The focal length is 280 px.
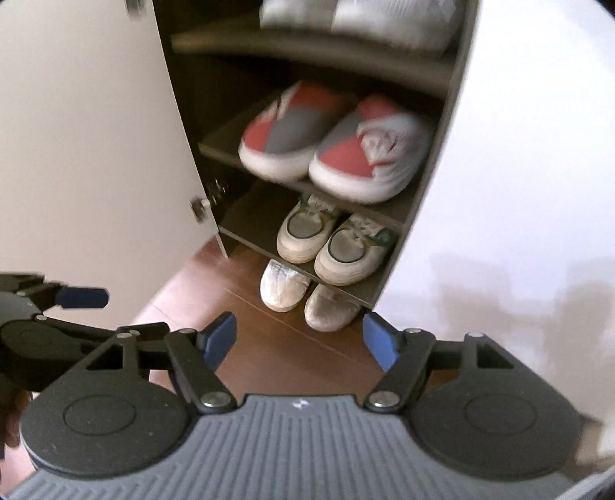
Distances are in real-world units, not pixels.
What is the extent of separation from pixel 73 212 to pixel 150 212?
13.9cm

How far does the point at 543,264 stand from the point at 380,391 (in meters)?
0.257

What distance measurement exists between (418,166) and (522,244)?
20.5 cm

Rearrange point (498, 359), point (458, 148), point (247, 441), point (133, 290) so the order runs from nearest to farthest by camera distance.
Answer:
point (247, 441) → point (498, 359) → point (458, 148) → point (133, 290)

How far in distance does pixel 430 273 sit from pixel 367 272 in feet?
0.584

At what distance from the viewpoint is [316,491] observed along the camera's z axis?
3.4 cm

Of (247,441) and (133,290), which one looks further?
(133,290)

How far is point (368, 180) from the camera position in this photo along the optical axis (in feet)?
1.125

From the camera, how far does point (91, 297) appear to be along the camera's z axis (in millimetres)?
214

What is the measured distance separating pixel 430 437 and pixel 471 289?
298 millimetres

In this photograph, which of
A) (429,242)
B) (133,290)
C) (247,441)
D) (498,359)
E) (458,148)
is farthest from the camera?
(133,290)

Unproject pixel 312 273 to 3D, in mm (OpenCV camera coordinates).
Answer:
(20, 40, 525)

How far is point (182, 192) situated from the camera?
46.3cm

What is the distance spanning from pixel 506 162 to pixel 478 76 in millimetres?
70

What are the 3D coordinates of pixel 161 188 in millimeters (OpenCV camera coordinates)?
(-225, -101, 413)

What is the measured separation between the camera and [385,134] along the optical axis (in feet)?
1.118

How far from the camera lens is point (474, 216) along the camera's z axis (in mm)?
225

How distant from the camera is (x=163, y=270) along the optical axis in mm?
510

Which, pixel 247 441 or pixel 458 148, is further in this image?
pixel 458 148

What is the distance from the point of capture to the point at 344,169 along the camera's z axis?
0.344m

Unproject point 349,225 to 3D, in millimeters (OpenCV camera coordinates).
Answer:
(88, -47, 517)

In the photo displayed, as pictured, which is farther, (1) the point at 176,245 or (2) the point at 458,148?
(1) the point at 176,245

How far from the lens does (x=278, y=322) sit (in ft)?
1.990
